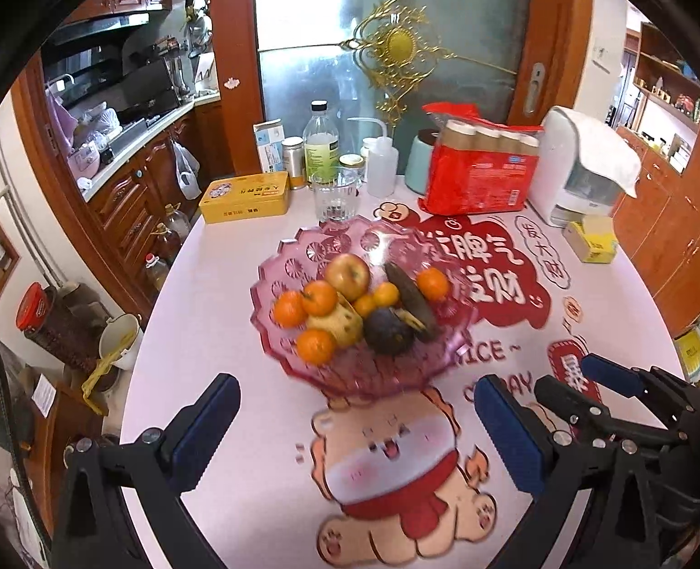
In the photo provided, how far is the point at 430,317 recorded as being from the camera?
305mm

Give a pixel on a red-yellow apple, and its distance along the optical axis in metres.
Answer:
(347, 270), 0.360 metres

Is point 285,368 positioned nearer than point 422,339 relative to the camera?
Yes

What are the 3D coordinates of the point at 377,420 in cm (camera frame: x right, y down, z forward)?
(3.1, 15.6, 29.7)

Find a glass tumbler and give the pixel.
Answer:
(335, 196)

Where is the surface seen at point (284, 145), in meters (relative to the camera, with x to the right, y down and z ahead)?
(-0.137, -0.292, 0.525)

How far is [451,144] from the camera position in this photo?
0.431 m

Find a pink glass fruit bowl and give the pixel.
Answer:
(310, 257)

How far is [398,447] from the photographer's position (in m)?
0.274

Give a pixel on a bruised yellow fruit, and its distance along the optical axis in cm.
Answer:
[342, 323], 30.8 cm

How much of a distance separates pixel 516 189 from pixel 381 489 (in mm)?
621

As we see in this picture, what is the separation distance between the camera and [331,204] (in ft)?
1.665

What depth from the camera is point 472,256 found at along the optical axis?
47.5 cm

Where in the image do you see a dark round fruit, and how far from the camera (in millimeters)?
(388, 330), 299 millimeters

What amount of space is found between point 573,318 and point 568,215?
0.284m

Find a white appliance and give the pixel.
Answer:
(579, 171)

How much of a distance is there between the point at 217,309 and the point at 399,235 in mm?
298

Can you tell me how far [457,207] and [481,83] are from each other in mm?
338

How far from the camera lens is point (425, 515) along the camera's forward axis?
0.722ft

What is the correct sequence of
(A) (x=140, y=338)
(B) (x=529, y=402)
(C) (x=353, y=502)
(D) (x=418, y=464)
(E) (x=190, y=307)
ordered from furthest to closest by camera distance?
(A) (x=140, y=338) > (E) (x=190, y=307) > (B) (x=529, y=402) > (D) (x=418, y=464) > (C) (x=353, y=502)

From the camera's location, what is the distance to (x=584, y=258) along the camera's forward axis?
18.66 inches

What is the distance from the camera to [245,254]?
1.533 ft
